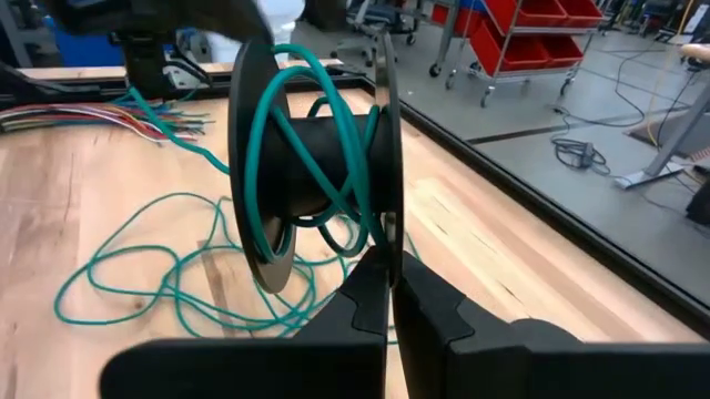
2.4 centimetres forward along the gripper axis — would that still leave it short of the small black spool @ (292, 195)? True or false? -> false
